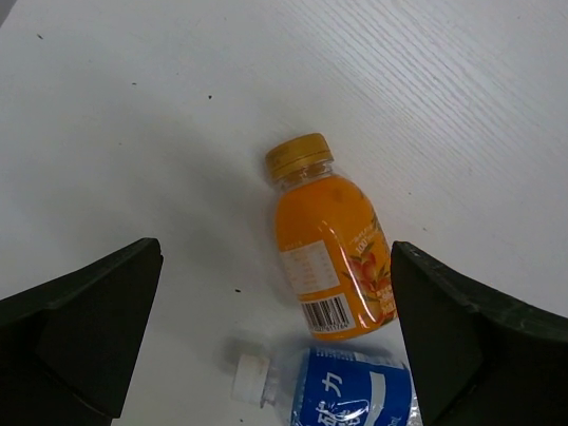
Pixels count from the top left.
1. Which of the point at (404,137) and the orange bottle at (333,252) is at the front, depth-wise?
The orange bottle at (333,252) is in front.
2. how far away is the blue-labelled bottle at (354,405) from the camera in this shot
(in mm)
Roughly 257 mm from the viewpoint.
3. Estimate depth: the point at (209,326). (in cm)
31.1 cm.
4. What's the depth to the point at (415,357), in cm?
I'd estimate 12.1 cm.
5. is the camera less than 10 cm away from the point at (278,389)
no
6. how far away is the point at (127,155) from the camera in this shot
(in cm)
Roughly 28.1 cm from the viewpoint.
